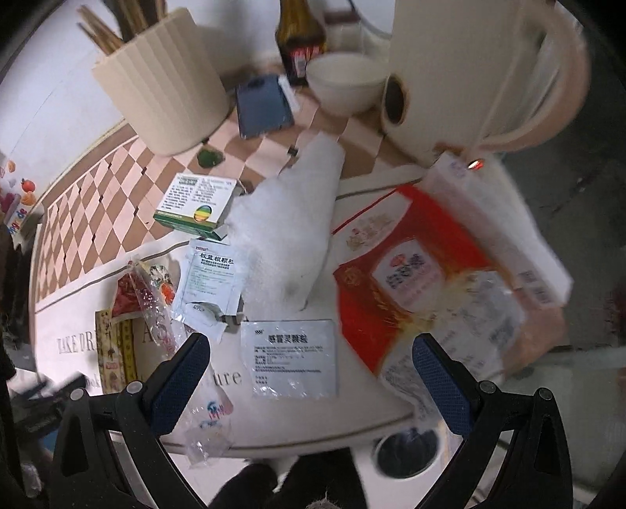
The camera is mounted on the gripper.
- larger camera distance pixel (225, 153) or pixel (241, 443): pixel (225, 153)
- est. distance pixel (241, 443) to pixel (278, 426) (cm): 5.1
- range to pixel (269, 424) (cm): 20.6
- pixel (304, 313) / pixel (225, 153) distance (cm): 24.7
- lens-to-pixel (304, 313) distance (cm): 23.1
